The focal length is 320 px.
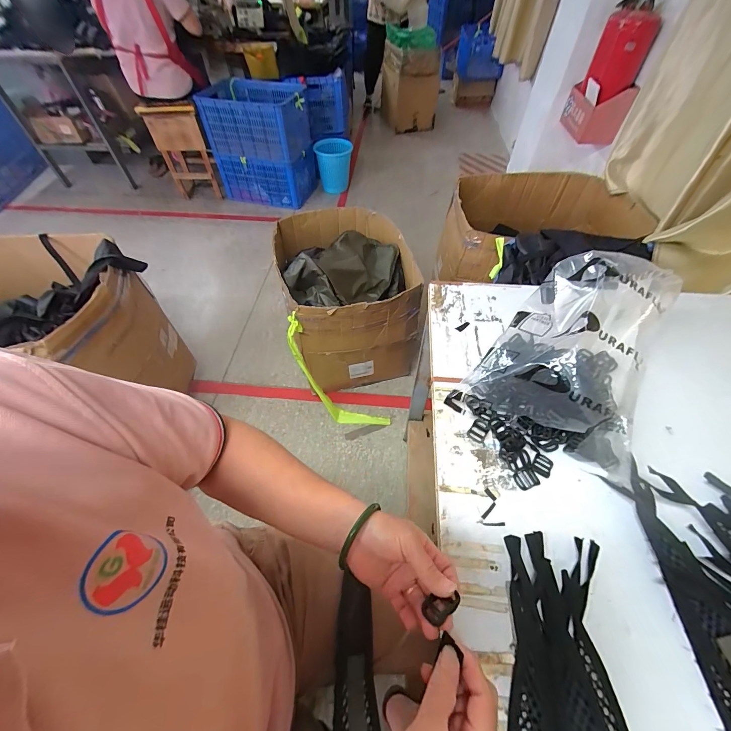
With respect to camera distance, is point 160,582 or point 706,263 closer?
point 160,582

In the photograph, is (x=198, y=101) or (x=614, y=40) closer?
(x=614, y=40)

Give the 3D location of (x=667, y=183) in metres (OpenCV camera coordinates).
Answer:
(1.048, -0.631, 1.126)

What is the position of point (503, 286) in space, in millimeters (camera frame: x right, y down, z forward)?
(305, -174, 719)

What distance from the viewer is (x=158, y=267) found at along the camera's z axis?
1745 mm

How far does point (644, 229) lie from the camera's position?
1.171m

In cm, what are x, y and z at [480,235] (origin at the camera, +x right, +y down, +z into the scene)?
(39.3, -44.5, 111.1)

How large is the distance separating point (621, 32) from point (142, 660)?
6.850 ft

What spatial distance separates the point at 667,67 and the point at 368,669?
1.810 m

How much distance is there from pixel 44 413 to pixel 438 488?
429mm

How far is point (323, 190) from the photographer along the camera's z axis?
7.504ft

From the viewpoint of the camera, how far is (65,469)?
0.182m

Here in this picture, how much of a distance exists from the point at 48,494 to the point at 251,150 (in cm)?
234.6

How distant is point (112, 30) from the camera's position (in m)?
1.537

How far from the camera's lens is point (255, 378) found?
4.808 feet

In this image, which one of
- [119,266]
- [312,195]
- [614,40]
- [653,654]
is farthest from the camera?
[312,195]

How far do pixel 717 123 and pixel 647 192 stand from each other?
224 millimetres

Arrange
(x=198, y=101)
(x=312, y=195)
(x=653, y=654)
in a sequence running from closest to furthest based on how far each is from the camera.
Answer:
1. (x=653, y=654)
2. (x=198, y=101)
3. (x=312, y=195)

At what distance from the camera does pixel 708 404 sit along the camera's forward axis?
535mm

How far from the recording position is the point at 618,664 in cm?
34.9

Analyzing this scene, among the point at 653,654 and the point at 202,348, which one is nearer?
the point at 653,654

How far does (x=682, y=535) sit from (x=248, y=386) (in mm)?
1366

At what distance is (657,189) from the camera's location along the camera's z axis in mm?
1148
